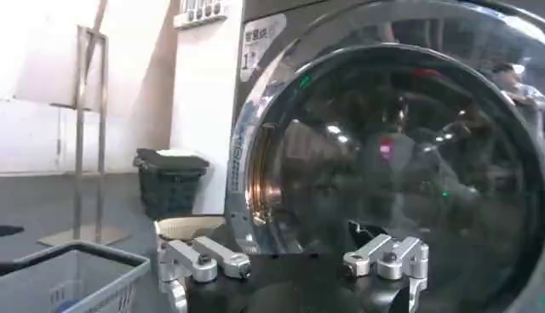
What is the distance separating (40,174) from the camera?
2801mm

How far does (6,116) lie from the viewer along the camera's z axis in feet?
8.328

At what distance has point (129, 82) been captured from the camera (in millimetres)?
1578

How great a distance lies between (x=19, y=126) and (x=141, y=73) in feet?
6.307

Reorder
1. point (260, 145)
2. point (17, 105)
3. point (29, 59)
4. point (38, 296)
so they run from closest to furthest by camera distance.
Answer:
point (260, 145), point (38, 296), point (29, 59), point (17, 105)

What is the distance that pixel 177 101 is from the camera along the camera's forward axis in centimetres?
214.2

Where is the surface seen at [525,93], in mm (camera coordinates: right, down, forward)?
(264, -71, 288)

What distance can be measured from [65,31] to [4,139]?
2117mm

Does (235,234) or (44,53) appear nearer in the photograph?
(235,234)

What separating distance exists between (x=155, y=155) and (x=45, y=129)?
1774 mm

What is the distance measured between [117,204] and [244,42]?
78.14 inches

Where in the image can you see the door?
(400, 145)

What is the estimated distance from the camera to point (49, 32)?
1.164m

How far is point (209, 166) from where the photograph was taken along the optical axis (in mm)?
1947

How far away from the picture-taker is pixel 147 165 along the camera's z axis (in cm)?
171.9

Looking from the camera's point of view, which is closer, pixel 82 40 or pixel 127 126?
pixel 82 40

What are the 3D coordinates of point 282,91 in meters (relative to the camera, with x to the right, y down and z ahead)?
(0.013, -0.115, 0.460)

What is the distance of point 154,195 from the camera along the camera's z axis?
5.847ft
